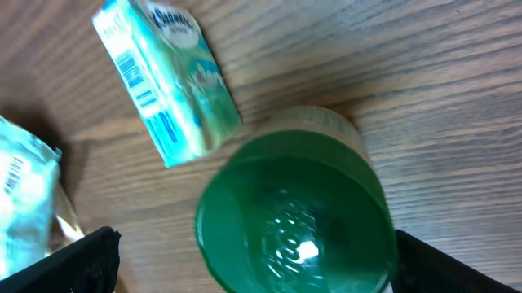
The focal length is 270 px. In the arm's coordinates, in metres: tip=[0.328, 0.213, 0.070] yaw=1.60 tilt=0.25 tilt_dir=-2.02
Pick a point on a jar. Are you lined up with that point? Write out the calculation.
Jar: at (294, 220)
Going straight down, the gripper lands at: (258, 242)
Error right in the picture ≈ 0.014 m
Error up in the picture ≈ 0.018 m
Picture right, in the arm's axes = (cos(yaw), sin(yaw)) = (cos(1.60), sin(1.60)) = (-0.029, 1.000)
Picture up, in the arm's axes = (-sin(yaw), cos(yaw)) = (-1.000, -0.029)
Move = error right × picture right + error up × picture up = 0.014 × (-0.029, 1.000) + 0.018 × (-1.000, -0.029) = (-0.018, 0.013) m
Goal = tip + move = (0.328, 0.213) + (-0.018, 0.013) = (0.310, 0.226) m
Distance to move = √((-0.018)² + 0.013²) = 0.022 m
Lined up (within 0.02 m)? 0.022 ≥ 0.02, so no
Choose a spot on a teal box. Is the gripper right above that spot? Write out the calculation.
Teal box: at (167, 81)
Going straight down, the gripper lands at: (258, 242)
Error right in the picture ≈ -0.047 m
Error up in the picture ≈ 0.053 m
Picture right, in the arm's axes = (cos(yaw), sin(yaw)) = (cos(1.60), sin(1.60)) = (-0.029, 1.000)
Picture up, in the arm's axes = (-sin(yaw), cos(yaw)) = (-1.000, -0.029)
Move = error right × picture right + error up × picture up = -0.047 × (-0.029, 1.000) + 0.053 × (-1.000, -0.029) = (-0.052, -0.049) m
Goal = tip + move = (0.328, 0.213) + (-0.052, -0.049) = (0.276, 0.164) m
Distance to move = √((-0.052)² + (-0.049)²) = 0.071 m
Lined up (within 0.02 m)? 0.071 ≥ 0.02, so no
